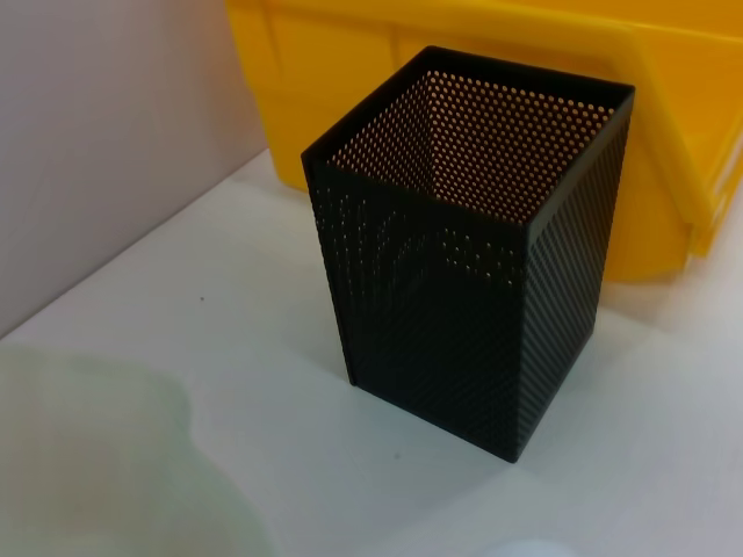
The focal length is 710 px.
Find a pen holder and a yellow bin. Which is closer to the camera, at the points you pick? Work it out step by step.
Pen holder: at (475, 280), depth ≈ 20.3 cm
Yellow bin: at (348, 69), depth ≈ 30.0 cm
Compare the depths: 20.3 < 30.0
Closer: pen holder
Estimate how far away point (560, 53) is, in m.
0.237
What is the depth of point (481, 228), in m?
0.188
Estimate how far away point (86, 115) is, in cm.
31.2
